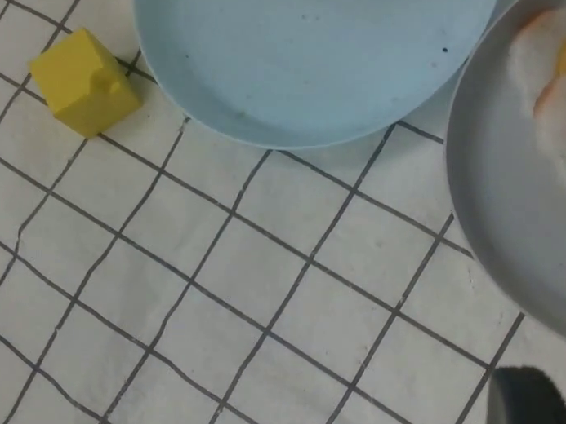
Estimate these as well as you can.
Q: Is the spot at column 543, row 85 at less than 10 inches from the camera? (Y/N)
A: N.
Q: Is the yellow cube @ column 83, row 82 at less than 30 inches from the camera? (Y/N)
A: Y.
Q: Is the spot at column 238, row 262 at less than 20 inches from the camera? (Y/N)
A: Y.
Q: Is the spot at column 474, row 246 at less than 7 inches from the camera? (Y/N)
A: N.
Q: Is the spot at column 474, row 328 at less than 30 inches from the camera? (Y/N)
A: Y.
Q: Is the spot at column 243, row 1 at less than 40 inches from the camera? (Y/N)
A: Y.
